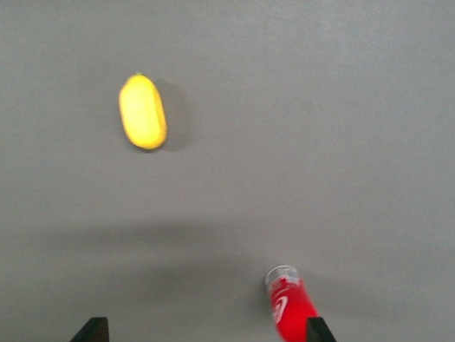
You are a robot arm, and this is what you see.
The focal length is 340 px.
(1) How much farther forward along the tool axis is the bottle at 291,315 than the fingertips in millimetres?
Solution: Approx. 199mm
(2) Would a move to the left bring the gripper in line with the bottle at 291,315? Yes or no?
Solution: No
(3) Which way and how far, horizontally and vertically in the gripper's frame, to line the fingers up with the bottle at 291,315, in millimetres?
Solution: 82mm right; 89mm down
